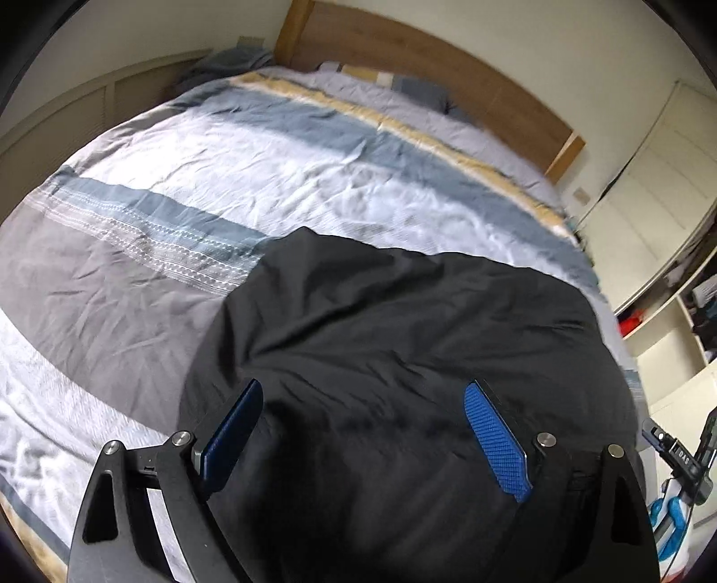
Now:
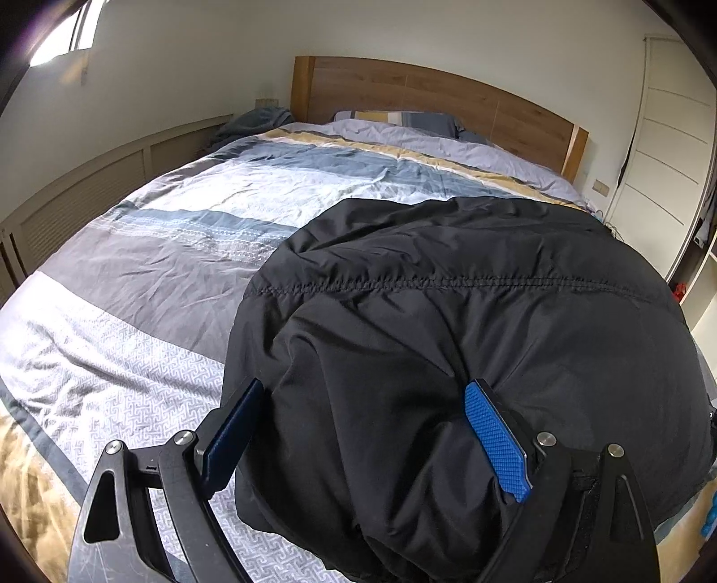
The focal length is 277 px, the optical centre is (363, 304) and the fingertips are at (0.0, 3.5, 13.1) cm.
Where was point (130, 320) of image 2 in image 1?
[63, 368]
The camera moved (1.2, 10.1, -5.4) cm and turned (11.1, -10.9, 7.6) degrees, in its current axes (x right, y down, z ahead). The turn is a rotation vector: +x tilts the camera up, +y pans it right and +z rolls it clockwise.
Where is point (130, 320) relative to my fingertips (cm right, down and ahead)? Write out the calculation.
In image 1: (63, 368)
Lens distortion: too large to triangulate
Depth: about 21.3 cm
Right of the camera: about -24.4 cm
Down from the camera: about 1.7 cm
From the fingertips = (right, down, depth) - fingertips = (-24.4, 1.7, 21.3) - (0.0, 3.5, 13.1) = (-24.4, -1.8, 8.2) cm
Between the fingers? no
